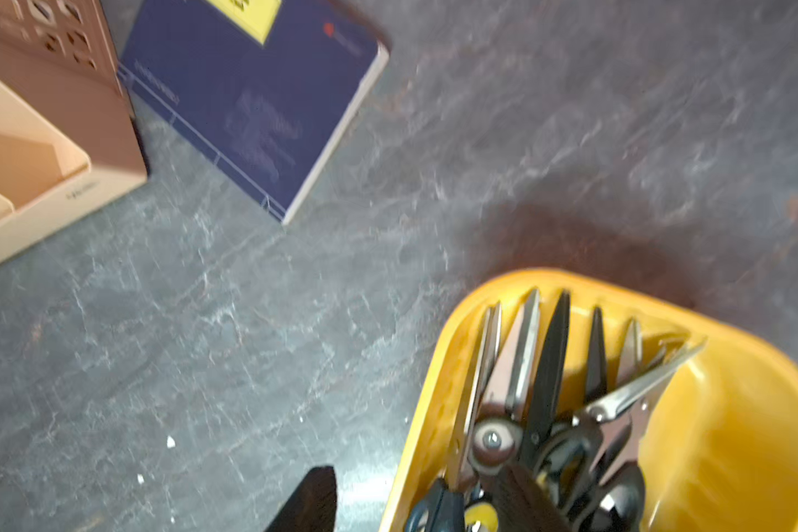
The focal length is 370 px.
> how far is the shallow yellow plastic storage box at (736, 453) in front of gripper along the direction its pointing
Roughly 7.4 cm.
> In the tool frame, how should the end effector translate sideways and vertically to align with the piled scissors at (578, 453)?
The in-plane displacement from the gripper axis to the piled scissors at (578, 453) amounts to 9.2 cm to the right and 8.6 cm down.
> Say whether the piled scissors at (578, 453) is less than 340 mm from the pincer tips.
Yep.
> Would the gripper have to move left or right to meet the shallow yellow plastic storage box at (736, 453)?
Right, as far as I can tell.
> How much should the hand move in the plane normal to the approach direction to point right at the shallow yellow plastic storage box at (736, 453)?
Shift 16.8 cm to the right and 7.4 cm down.
